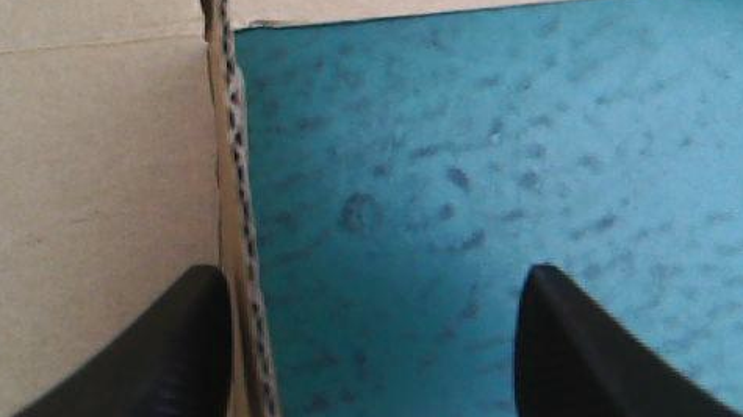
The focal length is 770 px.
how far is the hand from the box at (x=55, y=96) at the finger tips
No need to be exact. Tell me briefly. Measured from the fingertips, the box at (x=55, y=96) is 10 centimetres away.
